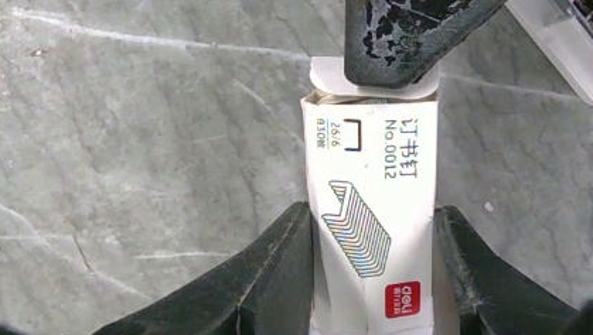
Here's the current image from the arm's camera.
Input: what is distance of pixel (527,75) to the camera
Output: ~23.7 centimeters
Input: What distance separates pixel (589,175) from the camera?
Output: ~24.1 centimeters
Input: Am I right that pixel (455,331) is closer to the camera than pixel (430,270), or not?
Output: yes
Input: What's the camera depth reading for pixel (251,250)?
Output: ~11.6 centimeters
